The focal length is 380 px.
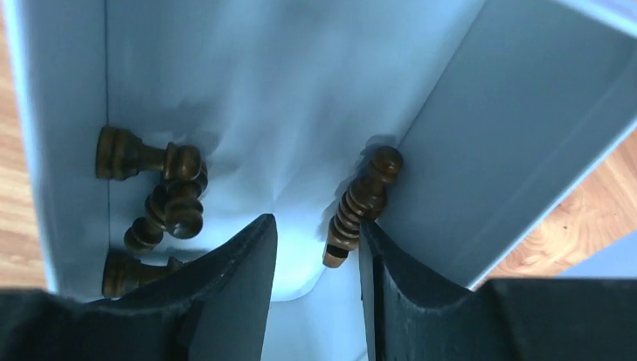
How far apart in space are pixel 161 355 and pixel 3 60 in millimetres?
90

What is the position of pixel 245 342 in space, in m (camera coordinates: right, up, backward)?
(-0.019, -0.041, -0.097)

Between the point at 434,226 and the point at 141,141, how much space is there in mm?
94

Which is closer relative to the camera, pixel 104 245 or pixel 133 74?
pixel 133 74

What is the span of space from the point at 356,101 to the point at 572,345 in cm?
9.9

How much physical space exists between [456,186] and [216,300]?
0.07 m

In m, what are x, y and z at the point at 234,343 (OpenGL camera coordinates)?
(-0.019, -0.037, -0.086)

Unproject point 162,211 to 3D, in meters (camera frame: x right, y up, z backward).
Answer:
(-0.047, -0.009, -0.115)

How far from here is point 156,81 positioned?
0.347 ft

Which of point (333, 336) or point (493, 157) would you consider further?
point (333, 336)

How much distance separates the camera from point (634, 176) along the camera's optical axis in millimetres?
204

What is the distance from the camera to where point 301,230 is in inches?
6.34

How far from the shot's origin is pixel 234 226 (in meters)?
0.15

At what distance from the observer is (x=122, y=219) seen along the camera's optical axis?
0.425 ft

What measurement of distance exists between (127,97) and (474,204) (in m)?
0.10

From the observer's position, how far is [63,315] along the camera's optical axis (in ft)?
0.12

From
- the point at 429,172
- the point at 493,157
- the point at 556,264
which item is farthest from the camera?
the point at 556,264

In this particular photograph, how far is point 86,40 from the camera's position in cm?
8.2

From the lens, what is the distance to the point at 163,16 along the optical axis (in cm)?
9.5

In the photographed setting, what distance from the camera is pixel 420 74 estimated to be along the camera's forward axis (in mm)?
117

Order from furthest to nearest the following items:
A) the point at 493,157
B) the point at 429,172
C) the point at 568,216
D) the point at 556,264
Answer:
the point at 556,264
the point at 568,216
the point at 429,172
the point at 493,157

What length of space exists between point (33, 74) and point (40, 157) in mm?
16

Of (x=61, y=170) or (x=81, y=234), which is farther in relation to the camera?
(x=81, y=234)
